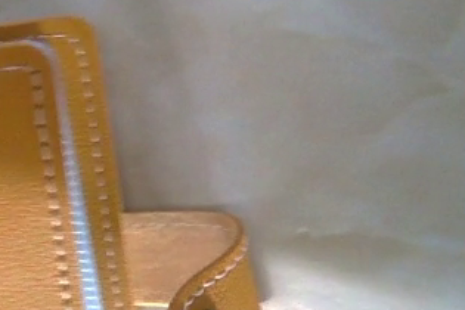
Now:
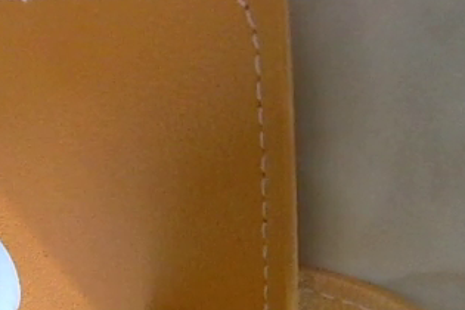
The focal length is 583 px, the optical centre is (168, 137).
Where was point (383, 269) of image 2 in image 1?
out of view
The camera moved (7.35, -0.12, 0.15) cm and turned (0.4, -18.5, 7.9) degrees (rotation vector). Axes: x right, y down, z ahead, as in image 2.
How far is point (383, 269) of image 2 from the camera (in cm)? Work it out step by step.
Same point in image 1: out of view, so can't triangulate
Depth by eye ≈ 7.2 cm
